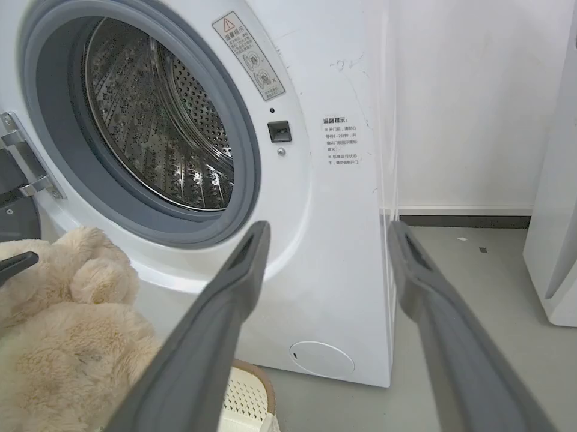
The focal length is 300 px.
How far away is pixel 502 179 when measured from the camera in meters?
0.699

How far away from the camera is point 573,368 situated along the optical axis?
0.453 m

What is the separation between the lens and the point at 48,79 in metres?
0.415

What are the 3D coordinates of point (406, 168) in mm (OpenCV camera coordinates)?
(324, -133, 781)

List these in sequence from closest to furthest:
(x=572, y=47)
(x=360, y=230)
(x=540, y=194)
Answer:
(x=360, y=230)
(x=572, y=47)
(x=540, y=194)

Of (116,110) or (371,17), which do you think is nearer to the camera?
(371,17)

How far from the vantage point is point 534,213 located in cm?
56.8

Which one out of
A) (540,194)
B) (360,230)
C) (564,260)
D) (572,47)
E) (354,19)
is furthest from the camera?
(540,194)

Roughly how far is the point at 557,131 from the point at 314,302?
51.7 centimetres

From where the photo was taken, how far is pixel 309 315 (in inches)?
17.43

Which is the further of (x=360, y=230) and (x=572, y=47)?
(x=572, y=47)

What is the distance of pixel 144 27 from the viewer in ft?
0.975

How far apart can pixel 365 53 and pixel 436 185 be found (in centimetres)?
65.5

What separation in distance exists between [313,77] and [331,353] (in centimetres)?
42.5

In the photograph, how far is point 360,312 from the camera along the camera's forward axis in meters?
0.403

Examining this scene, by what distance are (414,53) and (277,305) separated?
605 millimetres

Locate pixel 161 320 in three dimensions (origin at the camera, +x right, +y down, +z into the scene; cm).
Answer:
(-24.7, 20.5, 60.9)

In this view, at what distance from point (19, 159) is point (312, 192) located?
0.464m

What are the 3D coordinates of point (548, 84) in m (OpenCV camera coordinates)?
(0.552, -0.282, 0.551)

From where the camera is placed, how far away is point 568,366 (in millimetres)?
457

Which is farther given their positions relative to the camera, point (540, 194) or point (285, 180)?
point (540, 194)

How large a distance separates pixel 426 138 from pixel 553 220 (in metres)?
0.341

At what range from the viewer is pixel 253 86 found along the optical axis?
0.296 m
